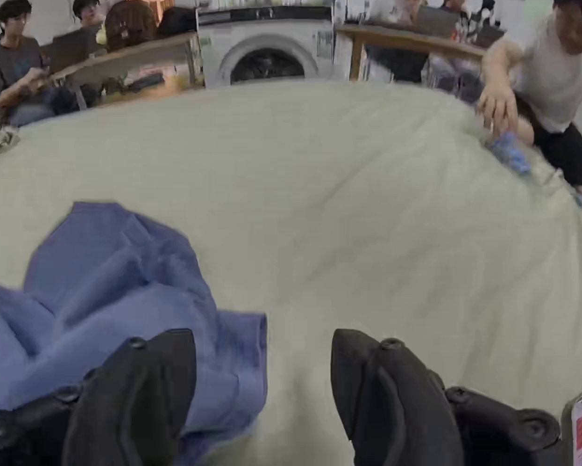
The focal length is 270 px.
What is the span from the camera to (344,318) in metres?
0.20

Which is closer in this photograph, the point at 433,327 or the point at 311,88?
the point at 433,327

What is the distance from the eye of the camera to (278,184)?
0.32 meters

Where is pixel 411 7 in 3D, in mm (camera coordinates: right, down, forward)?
(902, -1538, 1290)

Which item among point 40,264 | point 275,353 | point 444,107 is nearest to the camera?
point 275,353

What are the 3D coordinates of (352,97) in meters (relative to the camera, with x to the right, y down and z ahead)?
(0.160, -0.331, 0.594)

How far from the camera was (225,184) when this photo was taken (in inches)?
12.64

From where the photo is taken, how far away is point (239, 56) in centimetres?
96.7

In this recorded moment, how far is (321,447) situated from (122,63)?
1.45 m

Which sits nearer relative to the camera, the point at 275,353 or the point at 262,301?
the point at 275,353

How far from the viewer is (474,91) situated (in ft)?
5.75

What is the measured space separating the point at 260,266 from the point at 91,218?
219 mm

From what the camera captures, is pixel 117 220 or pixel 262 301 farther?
pixel 117 220

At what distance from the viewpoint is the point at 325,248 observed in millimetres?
249

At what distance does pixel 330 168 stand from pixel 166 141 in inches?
11.54

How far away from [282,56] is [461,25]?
1.25 m

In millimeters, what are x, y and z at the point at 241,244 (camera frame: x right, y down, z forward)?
(-47, 11, 251)

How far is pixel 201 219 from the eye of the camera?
0.900ft

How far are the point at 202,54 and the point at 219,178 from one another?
961mm

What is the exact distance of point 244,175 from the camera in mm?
335

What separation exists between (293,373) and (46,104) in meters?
1.77

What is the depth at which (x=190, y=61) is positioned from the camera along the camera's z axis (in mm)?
1087

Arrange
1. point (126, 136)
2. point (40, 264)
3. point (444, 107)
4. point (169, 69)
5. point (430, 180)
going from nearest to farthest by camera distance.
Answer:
point (40, 264) → point (430, 180) → point (126, 136) → point (444, 107) → point (169, 69)
